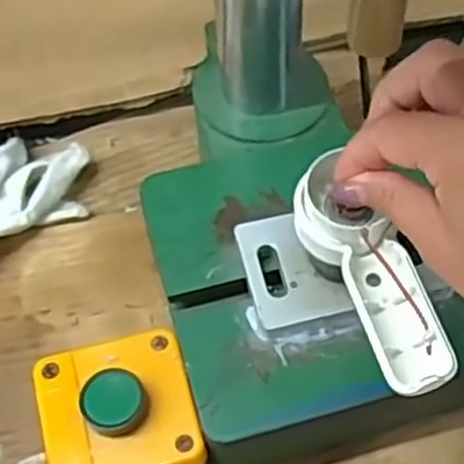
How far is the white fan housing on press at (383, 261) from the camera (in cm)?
32.8
